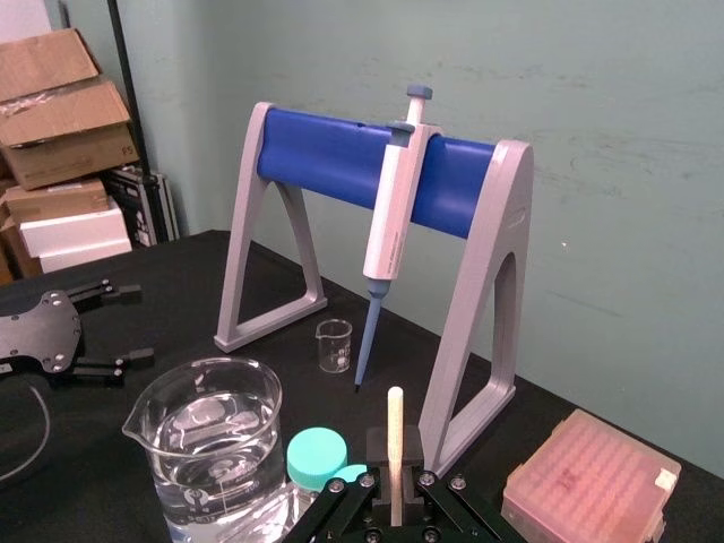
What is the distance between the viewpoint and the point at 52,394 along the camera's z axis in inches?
17.97

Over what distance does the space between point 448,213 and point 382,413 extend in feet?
0.726

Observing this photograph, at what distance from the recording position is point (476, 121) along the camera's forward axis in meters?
0.735

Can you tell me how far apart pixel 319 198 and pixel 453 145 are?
2.572 ft

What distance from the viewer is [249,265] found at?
2.441ft

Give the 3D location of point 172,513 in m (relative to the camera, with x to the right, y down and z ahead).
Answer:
(-0.125, 0.151, 0.285)

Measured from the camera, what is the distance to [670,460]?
33.4 cm

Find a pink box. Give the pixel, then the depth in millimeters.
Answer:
[587, 480], 321 millimeters

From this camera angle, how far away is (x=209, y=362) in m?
0.327

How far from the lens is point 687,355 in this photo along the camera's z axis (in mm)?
626

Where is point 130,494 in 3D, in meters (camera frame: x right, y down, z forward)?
(-0.189, 0.173, 0.353)

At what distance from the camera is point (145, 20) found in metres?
1.409

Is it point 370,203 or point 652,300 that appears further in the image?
point 652,300

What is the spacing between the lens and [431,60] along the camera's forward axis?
2.484ft

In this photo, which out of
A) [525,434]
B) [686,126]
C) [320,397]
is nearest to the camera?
[525,434]

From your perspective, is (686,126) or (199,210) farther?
(199,210)

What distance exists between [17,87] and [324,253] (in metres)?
1.173

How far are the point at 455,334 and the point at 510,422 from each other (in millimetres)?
169

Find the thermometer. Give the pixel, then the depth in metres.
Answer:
(396, 430), 0.151 metres
